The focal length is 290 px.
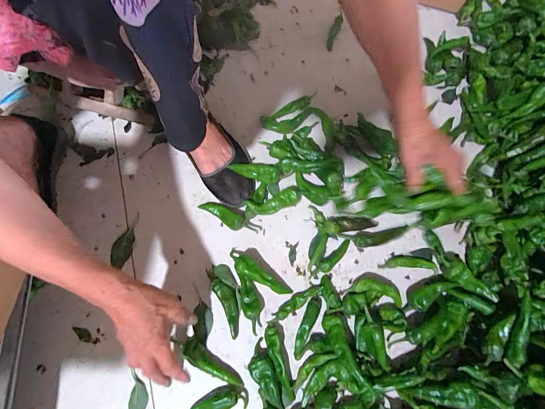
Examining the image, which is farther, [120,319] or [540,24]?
[540,24]

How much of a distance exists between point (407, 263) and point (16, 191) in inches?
19.76

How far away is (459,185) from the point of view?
44.2 centimetres

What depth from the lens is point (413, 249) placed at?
0.485 metres

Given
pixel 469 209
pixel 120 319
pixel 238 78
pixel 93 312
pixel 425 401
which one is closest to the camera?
pixel 120 319

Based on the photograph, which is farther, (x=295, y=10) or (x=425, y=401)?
(x=295, y=10)

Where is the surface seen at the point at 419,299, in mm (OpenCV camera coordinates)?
(219, 141, 435)

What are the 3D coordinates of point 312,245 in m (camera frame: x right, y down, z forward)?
(0.067, 0.069, 0.490)

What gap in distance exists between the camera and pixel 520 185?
0.466 m

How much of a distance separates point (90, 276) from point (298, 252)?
0.297 meters

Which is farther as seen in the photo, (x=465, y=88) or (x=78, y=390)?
(x=465, y=88)

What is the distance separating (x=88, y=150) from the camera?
576 millimetres

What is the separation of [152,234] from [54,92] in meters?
0.369

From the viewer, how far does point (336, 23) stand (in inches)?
25.56

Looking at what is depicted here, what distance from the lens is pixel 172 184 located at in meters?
0.541

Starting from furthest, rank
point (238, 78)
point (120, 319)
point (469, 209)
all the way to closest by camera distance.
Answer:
1. point (238, 78)
2. point (469, 209)
3. point (120, 319)

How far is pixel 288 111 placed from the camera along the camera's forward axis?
571 millimetres

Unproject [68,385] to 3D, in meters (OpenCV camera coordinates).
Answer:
(-0.304, 0.269, 0.439)

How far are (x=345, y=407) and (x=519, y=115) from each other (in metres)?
0.557

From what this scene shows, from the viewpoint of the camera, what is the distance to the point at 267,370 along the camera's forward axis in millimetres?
420

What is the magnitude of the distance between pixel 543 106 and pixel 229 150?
1.787 feet

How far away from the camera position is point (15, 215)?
0.267 metres

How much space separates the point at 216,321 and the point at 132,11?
0.412 m
